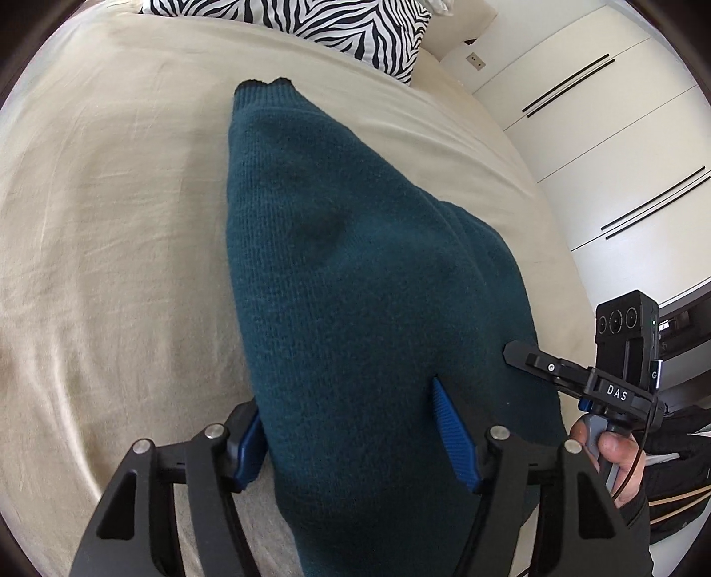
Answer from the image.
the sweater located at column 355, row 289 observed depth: 104 mm
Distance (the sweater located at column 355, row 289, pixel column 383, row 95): 341 mm
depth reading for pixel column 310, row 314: 93 mm
